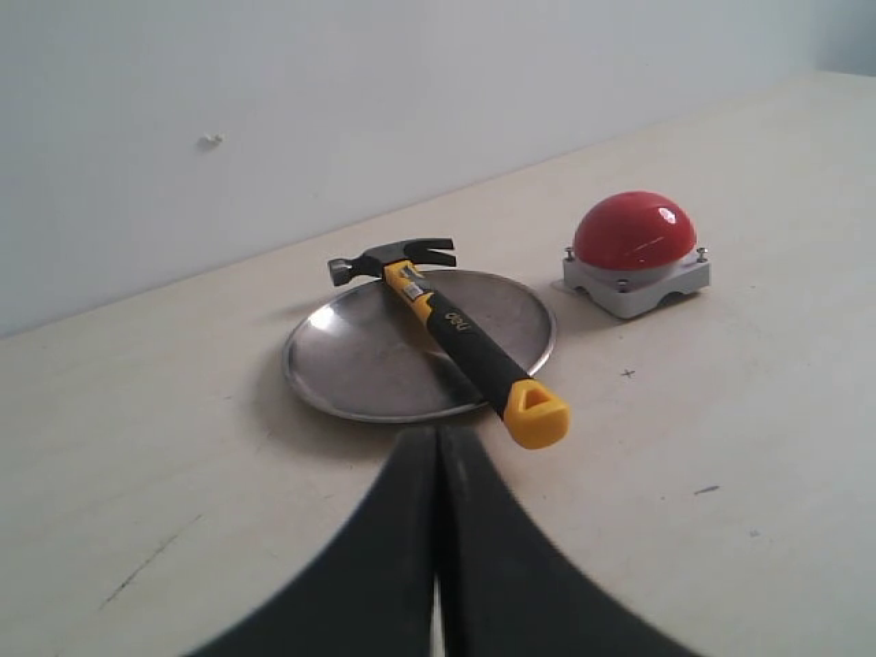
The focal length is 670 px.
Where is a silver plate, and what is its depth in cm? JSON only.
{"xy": [360, 359], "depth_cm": 51.1}
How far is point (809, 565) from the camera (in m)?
0.316
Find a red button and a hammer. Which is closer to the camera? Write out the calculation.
Red button: pixel (634, 232), depth ≈ 50.6 cm
Hammer: pixel (534, 414), depth ≈ 35.9 cm
Depths: 35.9 < 50.6
Closer to the camera: hammer
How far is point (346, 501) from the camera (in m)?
0.392
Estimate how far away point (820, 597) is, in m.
0.301
